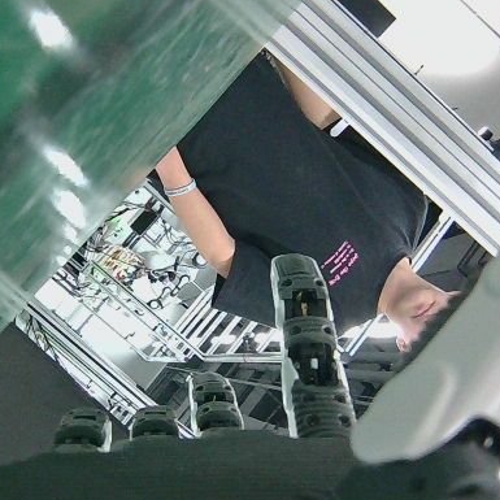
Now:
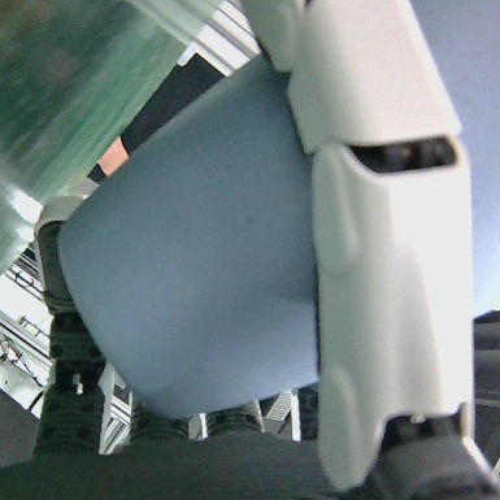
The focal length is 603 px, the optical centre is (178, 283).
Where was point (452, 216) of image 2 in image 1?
out of view
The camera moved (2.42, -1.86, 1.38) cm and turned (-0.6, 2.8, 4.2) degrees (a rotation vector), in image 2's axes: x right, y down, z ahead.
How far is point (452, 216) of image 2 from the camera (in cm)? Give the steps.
Same point in image 1: out of view, so can't triangulate
Estimated depth ≈ 7.4 cm
